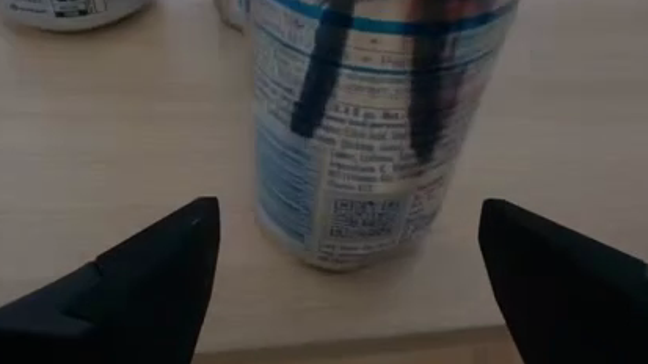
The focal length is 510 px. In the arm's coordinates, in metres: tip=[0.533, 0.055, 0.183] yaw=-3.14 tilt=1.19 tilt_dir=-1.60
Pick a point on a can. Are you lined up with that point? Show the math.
Can: at (375, 85)
Where the gripper would land if lowered straight down: (354, 225)
Offset right in the image: about -0.001 m
Offset up in the image: about -0.001 m
Image right, in the arm's axes = (cos(yaw), sin(yaw)) = (cos(-3.14), sin(-3.14)) = (-1.000, -0.002)
Image up, in the arm's axes = (-sin(yaw), cos(yaw)) = (0.002, -1.000)
Move = offset right * image right + offset up * image up = -0.001 * (-1.000, -0.002) + (-0.001) * (0.002, -1.000) = (0.001, 0.001) m
Goal = tip + move = (0.533, 0.055) + (0.001, 0.001) = (0.534, 0.056) m
Distance to move = sqrt(0.001^2 + 0.001^2) = 0.001 m
Lined up (within 0.02 m)? 0.001 < 0.02, so yes
